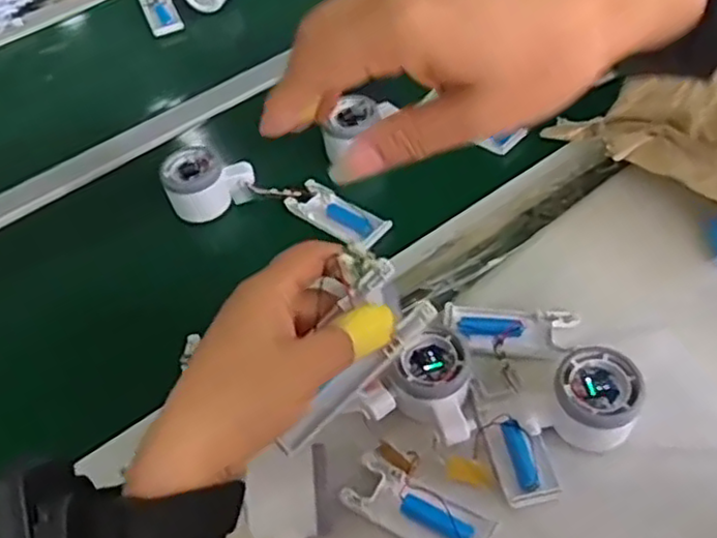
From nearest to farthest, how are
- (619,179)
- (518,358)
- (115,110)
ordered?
(518,358) → (619,179) → (115,110)

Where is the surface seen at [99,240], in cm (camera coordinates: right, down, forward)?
(-31.3, -3.4, 83.1)

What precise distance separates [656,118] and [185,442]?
436 millimetres

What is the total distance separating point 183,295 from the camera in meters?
0.861

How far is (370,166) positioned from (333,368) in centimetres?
9.3

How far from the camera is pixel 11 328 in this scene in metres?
0.777

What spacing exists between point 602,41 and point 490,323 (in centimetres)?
32.4

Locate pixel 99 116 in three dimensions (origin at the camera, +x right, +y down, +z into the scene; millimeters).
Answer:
(-340, -201, 903)

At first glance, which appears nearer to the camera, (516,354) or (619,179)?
(516,354)

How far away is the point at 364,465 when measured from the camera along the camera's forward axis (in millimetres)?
484

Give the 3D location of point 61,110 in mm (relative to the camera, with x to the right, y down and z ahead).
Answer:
(-378, -202, 874)

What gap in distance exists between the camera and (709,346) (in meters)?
0.584

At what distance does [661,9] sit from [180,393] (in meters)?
0.233

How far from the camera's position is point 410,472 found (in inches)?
18.72

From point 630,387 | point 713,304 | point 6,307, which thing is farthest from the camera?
point 6,307

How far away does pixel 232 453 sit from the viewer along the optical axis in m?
0.289

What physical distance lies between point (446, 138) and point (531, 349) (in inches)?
11.91

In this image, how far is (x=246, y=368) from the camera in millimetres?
300

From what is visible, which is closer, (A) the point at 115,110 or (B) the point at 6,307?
(B) the point at 6,307

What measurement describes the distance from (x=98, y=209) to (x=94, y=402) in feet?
0.757

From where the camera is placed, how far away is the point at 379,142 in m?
0.272

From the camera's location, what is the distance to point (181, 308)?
2.825 feet
